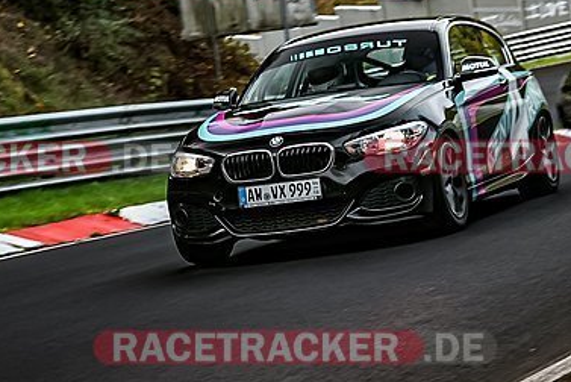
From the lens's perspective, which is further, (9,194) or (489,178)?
(9,194)

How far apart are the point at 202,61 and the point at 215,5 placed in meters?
6.79

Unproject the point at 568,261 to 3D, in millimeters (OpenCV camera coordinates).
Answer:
(1708, 425, 9170)

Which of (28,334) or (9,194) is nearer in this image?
(28,334)

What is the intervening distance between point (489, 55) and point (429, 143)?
2.46 meters

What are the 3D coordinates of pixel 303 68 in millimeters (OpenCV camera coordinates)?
(140, -937, 11689)

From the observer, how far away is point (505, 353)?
272 inches

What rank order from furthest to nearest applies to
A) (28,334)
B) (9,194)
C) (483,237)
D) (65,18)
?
(65,18), (9,194), (483,237), (28,334)

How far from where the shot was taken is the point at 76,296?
32.9 feet

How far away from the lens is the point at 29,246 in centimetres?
1412

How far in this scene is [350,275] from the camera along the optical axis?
954cm

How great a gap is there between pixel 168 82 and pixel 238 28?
5305 millimetres

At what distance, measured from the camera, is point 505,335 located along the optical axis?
728cm

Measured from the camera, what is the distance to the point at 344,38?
11.8 m

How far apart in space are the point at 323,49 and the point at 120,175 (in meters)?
7.54

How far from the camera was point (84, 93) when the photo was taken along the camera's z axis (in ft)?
81.3

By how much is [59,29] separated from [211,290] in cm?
1676

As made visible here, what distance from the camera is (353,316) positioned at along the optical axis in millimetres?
8038

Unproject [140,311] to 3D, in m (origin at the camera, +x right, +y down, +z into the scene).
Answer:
(-0.86, 0.72, 9.03)

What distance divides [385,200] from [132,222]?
19.3 ft

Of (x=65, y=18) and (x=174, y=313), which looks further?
(x=65, y=18)

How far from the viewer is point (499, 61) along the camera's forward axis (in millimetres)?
12806

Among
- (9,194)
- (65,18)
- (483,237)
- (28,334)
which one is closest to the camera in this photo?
(28,334)
